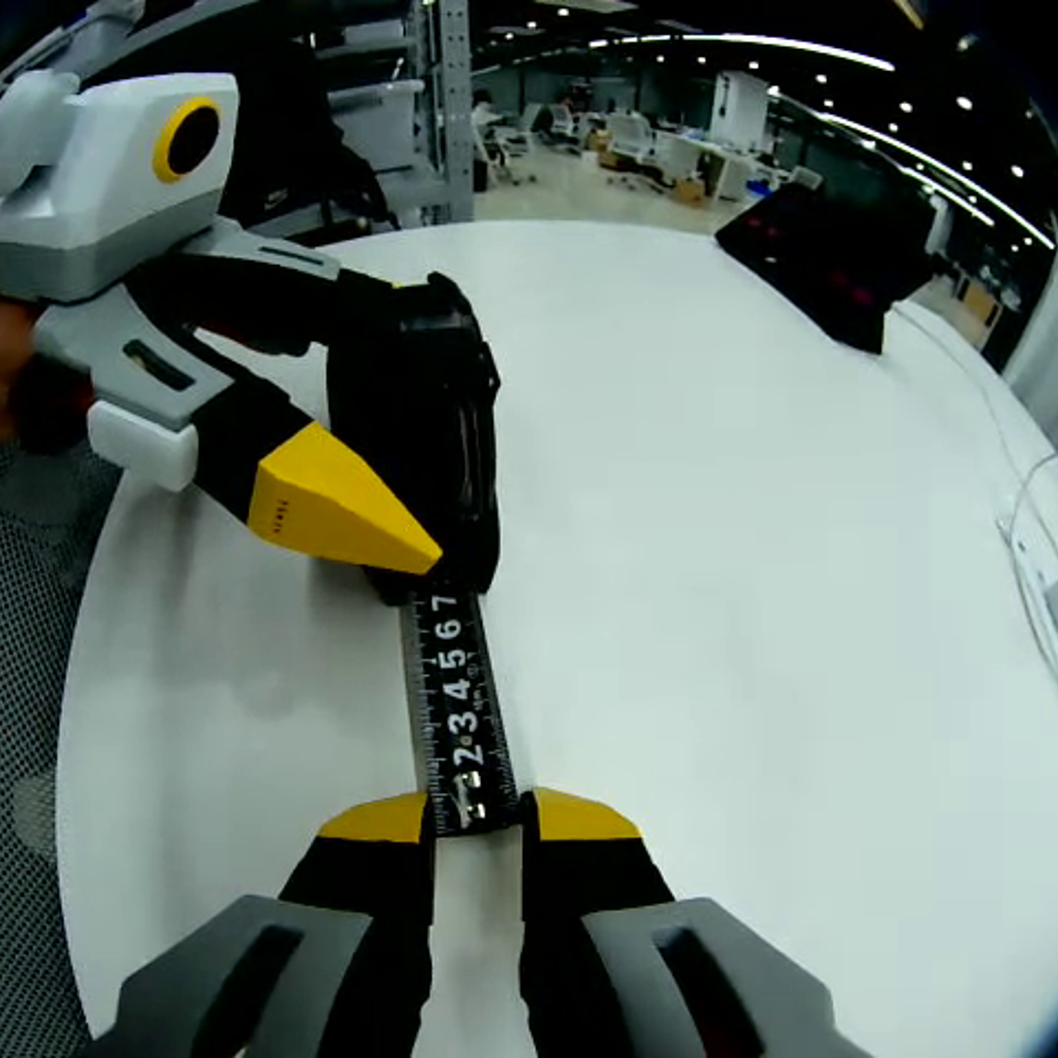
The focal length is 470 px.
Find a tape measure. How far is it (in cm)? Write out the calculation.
Position in the image: (457, 721)
Opposite edges: (412, 718), (496, 700)
Size in the image = sqrt((496 - 412)**2 + (718 - 700)**2) = 86 px
Physical size ~ 2.3 cm
Distance from the camera = focal length * physical size / size in the image = 470 * 2.3 / 86 = 12.6 cm
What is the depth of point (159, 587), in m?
0.173
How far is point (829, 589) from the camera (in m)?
0.158
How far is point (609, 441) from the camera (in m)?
0.208
